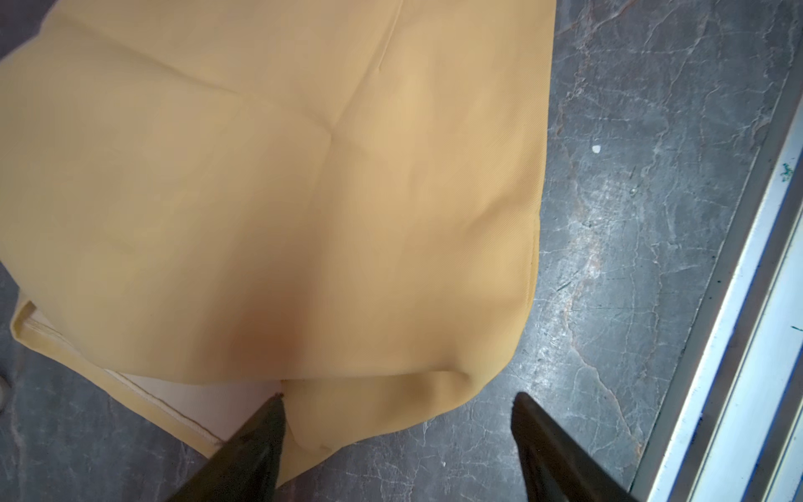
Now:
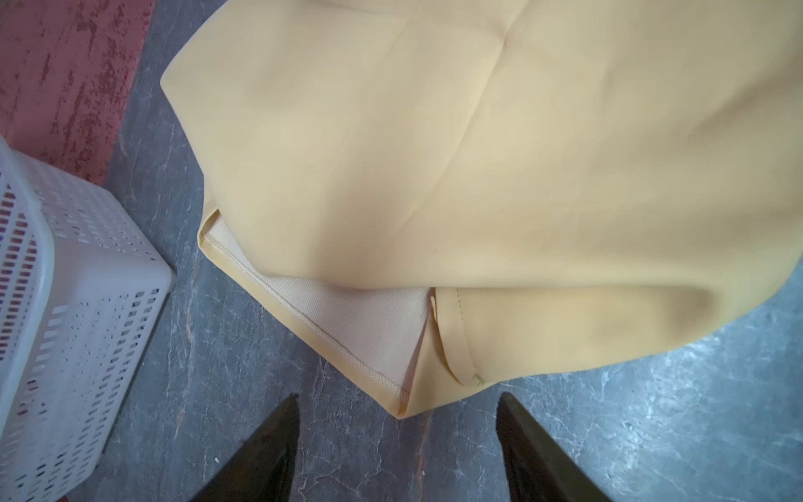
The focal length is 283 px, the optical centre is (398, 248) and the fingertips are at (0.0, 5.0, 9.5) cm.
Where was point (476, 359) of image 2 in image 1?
[319, 433]
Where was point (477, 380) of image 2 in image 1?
[324, 449]
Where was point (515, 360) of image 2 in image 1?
[346, 431]
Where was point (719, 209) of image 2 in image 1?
[475, 301]
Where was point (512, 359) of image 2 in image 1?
[344, 431]
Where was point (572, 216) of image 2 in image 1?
[382, 306]
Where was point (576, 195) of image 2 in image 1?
[387, 285]
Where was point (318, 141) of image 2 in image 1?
[151, 225]
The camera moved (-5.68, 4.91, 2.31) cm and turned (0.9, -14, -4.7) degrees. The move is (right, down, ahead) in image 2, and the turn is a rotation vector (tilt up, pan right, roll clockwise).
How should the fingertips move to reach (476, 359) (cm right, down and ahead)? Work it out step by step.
Match in image 1: (319, 433)
Lens distortion: small
Without the rotation = (319, 433) rotated by (-0.9, 14, 4.7) degrees = (375, 427)
Disparity in x = 375 - 476 = -101 px
Pixels from centre = 375 - 398 = -23 px
Depth = (focal length * move right - pixels from centre * move ahead) / disparity = (283 * (-5.68) - (-23) * 2.31) / (-101) = (-1607.44 - (-53.13)) / (-101) = -1554.31 / (-101) = 15.4 cm
Right of the camera: about 4.3 cm
Down from the camera: about 5.6 cm
Offset = (right, down, depth) - fingertips = (4.3, 5.6, 15.4) - (0.0, 5.0, 9.5) = (4.3, 0.6, 5.9) cm
Between the fingers? no
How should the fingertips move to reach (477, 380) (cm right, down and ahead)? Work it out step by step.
Match in image 1: (324, 449)
Lens distortion: small
Without the rotation = (324, 449) rotated by (-0.9, 14, 4.7) degrees = (379, 444)
Disparity in x = 379 - 477 = -98 px
Pixels from centre = 379 - 398 = -19 px
Depth = (focal length * move right - pixels from centre * move ahead) / disparity = (283 * (-5.68) - (-19) * 2.31) / (-98) = (-1607.44 - (-43.89)) / (-98) = -1563.55 / (-98) = 16.0 cm
Right of the camera: about 4.4 cm
Down from the camera: about 7.0 cm
Offset = (right, down, depth) - fingertips = (4.4, 7.0, 16.0) - (0.0, 5.0, 9.5) = (4.4, 2.0, 6.5) cm
Between the fingers? no
